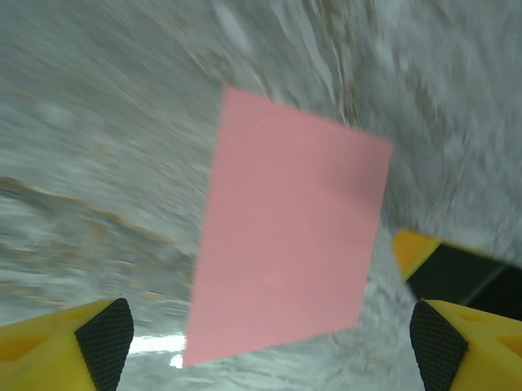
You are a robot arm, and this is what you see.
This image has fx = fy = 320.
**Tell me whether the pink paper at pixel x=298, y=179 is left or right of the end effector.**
Right.

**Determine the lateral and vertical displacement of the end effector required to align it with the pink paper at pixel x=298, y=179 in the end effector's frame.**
Right: 22 mm, down: 25 mm.

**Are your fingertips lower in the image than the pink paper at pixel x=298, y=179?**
Yes.

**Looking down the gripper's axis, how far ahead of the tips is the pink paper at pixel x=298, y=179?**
Approximately 163 mm.

